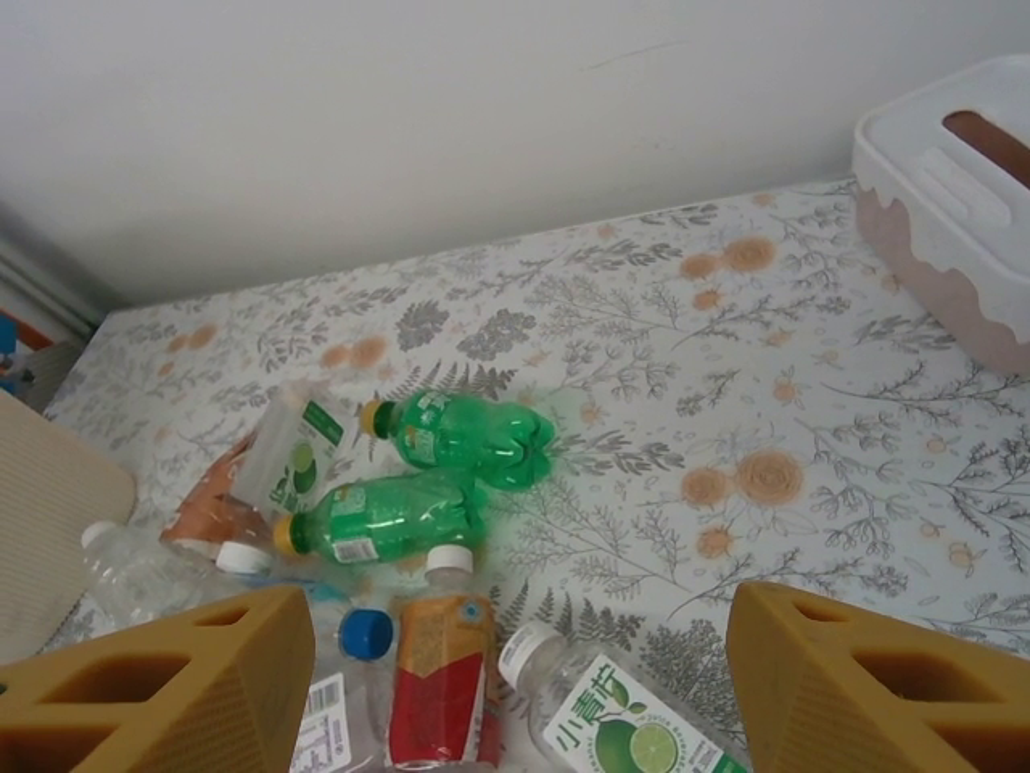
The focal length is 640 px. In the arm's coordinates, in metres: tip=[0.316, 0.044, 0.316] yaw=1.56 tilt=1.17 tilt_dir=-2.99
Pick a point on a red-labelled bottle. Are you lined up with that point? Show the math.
Red-labelled bottle: at (438, 677)
Going straight down, the gripper lands: below the picture
Error right in the picture ≈ -0.141 m
Error up in the picture ≈ 0.062 m
Picture right, in the arm's axes = (cos(yaw), sin(yaw)) = (cos(1.56), sin(1.56)) = (0.011, 1.000)
Picture up, in the arm's axes = (-sin(yaw), cos(yaw)) = (-1.000, 0.011)
Move = error right * picture right + error up * picture up = -0.141 * (0.011, 1.000) + 0.062 * (-1.000, 0.011) = (-0.064, -0.140) m
New position = tip + move = (0.316, 0.044) + (-0.064, -0.140) = (0.252, -0.096) m
Distance to move = sqrt((-0.064)^2 + (-0.140)^2) = 0.154 m
Lined up (within 0.02 m)? 0.154 >= 0.02, so no
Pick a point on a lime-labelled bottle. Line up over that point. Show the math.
Lime-labelled bottle: at (612, 725)
Going straight down, the gripper lands: below the picture
Error right in the picture ≈ -0.049 m
Error up in the picture ≈ 0.034 m
Picture right, in the arm's axes = (cos(yaw), sin(yaw)) = (cos(1.56), sin(1.56)) = (0.011, 1.000)
Picture up, in the arm's axes = (-sin(yaw), cos(yaw)) = (-1.000, 0.011)
Move = error right * picture right + error up * picture up = -0.049 * (0.011, 1.000) + 0.034 * (-1.000, 0.011) = (-0.035, -0.049) m
New position = tip + move = (0.316, 0.044) + (-0.035, -0.049) = (0.281, -0.005) m
Distance to move = sqrt((-0.035)^2 + (-0.049)^2) = 0.060 m
Lined up before the move (within 0.02 m)? 0.060 >= 0.02, so no
